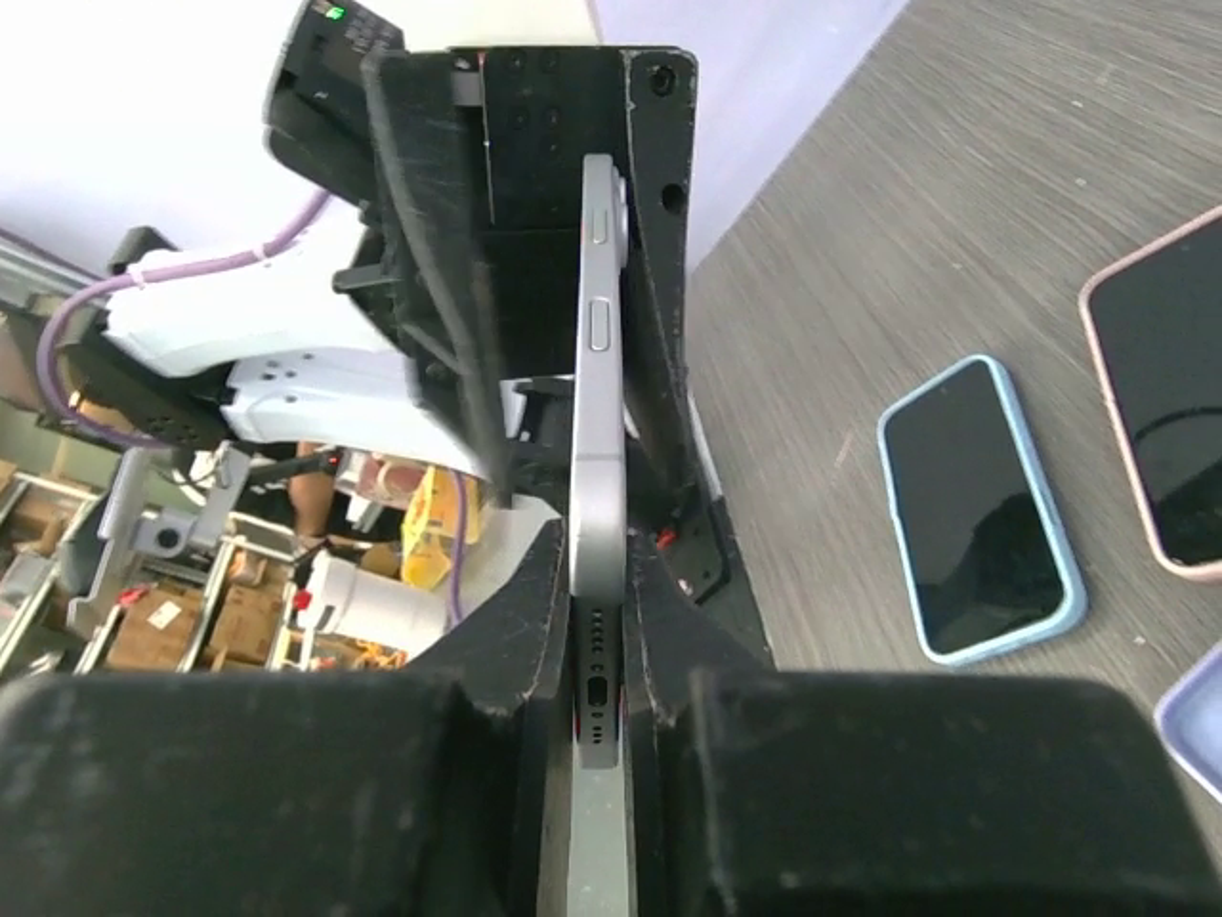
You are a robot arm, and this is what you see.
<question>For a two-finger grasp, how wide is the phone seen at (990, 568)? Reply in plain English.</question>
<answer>The width of the phone seen at (990, 568) is 76 millimetres.</answer>
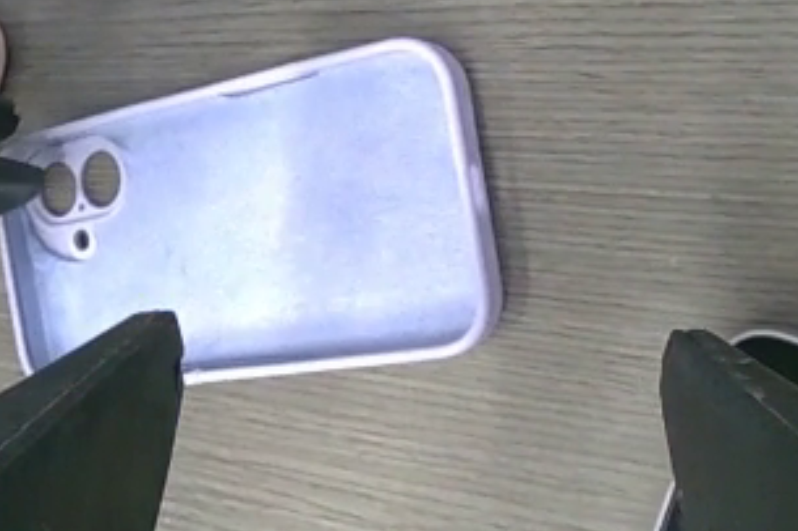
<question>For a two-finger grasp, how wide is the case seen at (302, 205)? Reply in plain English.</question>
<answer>The width of the case seen at (302, 205) is 78 millimetres.</answer>
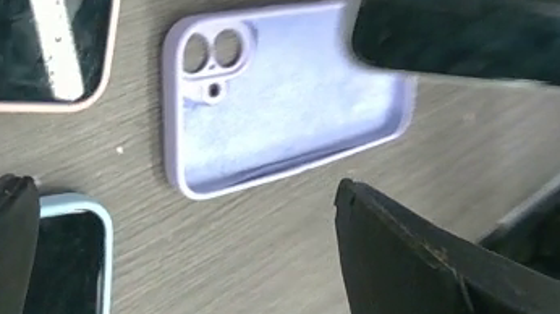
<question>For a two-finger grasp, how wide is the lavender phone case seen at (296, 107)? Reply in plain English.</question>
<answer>The width of the lavender phone case seen at (296, 107) is 78 millimetres.</answer>
